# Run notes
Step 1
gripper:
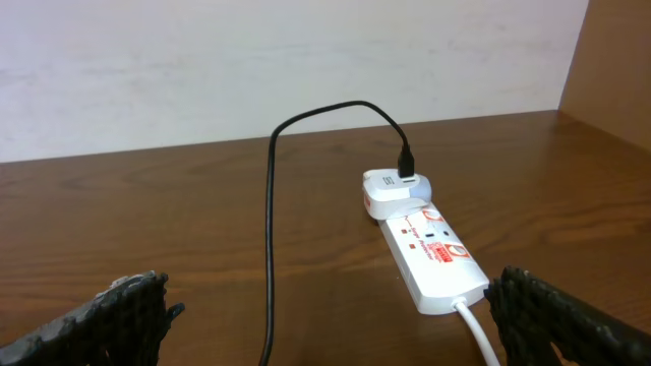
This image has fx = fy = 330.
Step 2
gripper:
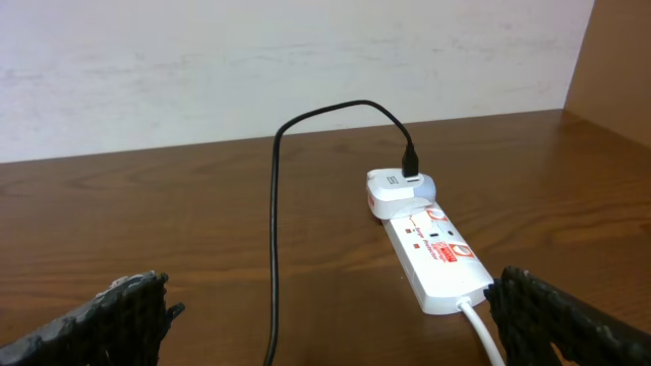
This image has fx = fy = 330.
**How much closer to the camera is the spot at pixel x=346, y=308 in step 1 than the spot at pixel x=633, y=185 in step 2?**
143 mm

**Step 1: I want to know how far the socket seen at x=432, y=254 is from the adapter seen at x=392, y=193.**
72 mm

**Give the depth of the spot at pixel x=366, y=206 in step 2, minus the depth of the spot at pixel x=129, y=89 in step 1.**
-139 mm

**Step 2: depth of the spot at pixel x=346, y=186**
445 mm

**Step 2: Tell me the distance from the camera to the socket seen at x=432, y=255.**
301 mm

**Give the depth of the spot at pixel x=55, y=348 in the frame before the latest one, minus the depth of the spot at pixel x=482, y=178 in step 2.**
-395 mm

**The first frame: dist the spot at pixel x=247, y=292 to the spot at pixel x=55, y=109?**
499 mm

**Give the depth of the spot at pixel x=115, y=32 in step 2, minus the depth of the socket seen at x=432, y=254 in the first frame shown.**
202 mm

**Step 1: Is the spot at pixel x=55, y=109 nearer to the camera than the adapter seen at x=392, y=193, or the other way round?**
the adapter seen at x=392, y=193

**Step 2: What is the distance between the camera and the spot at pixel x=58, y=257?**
361 mm

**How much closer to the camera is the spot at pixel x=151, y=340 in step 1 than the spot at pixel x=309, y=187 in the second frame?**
361 mm

